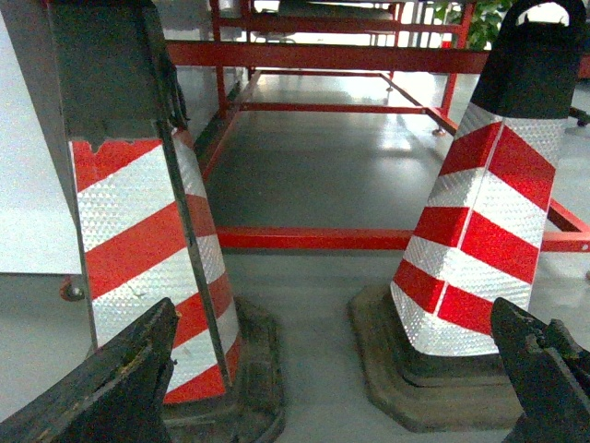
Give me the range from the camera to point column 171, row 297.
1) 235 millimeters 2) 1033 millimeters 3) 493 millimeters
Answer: 3
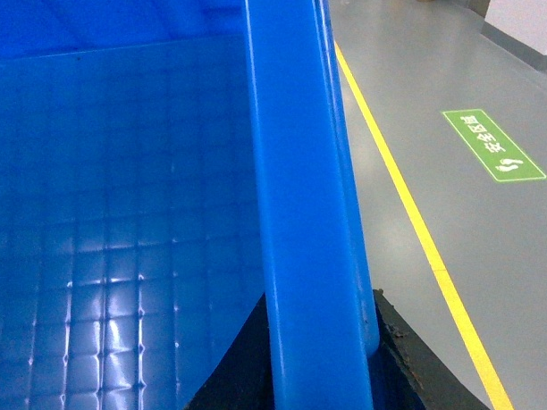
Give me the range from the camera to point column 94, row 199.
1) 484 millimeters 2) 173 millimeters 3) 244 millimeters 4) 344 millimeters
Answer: 3
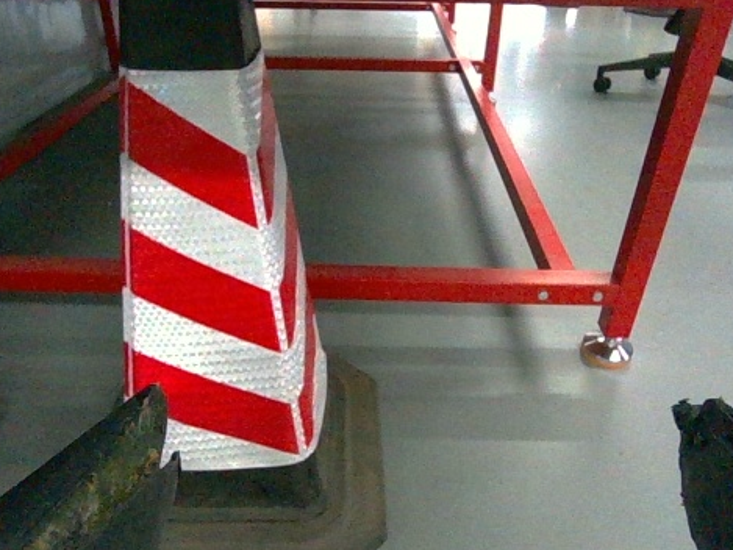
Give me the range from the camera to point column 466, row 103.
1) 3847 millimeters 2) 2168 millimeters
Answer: 2
